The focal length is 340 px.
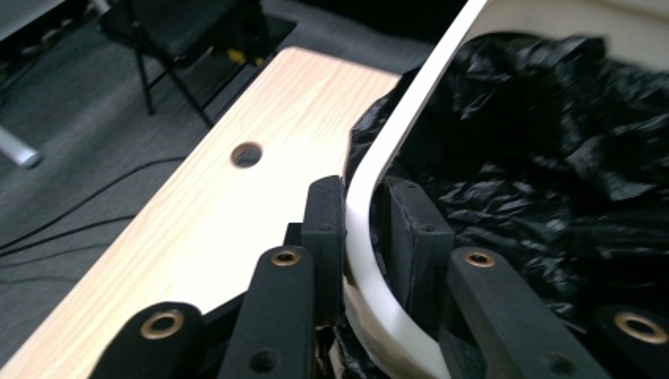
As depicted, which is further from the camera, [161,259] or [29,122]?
[29,122]

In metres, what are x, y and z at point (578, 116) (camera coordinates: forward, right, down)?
(0.163, 0.117, -0.035)

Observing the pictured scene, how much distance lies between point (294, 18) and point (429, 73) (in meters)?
1.75

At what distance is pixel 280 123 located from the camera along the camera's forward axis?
55.8 cm

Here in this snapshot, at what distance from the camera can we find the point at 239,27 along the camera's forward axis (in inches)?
65.78

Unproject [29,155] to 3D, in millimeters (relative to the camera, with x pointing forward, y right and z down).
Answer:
(1382, -1240, -139)

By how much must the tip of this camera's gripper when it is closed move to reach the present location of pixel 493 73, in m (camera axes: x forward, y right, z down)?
(0.056, 0.069, -0.065)

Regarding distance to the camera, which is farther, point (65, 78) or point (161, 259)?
point (65, 78)

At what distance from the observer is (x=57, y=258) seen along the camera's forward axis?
117.8 centimetres

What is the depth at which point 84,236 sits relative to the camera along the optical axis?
1.22 metres

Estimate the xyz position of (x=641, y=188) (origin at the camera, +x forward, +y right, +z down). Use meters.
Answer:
(0.160, 0.145, 0.000)

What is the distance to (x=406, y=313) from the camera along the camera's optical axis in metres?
0.08

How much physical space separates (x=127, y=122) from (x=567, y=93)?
1.69 m

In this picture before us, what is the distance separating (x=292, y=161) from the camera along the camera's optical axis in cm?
51.7

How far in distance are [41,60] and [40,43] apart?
127 millimetres

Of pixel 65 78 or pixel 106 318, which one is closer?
pixel 106 318

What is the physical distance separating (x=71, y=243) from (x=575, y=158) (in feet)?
4.88

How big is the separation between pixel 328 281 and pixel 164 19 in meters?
1.28

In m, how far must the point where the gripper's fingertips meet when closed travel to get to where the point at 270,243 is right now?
0.35

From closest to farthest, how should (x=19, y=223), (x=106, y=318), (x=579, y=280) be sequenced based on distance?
1. (x=579, y=280)
2. (x=106, y=318)
3. (x=19, y=223)

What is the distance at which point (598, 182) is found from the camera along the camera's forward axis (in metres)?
0.17

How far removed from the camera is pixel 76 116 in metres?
1.53

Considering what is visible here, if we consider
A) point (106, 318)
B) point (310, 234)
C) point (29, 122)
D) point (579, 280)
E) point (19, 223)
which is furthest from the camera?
point (29, 122)

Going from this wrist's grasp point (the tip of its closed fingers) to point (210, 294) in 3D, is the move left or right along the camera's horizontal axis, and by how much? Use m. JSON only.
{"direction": "left", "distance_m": 0.162}

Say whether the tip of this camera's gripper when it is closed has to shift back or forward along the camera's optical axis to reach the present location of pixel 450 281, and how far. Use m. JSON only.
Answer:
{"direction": "back", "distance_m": 0.041}

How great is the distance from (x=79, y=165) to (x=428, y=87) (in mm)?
1646

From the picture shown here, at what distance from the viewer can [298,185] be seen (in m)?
0.49
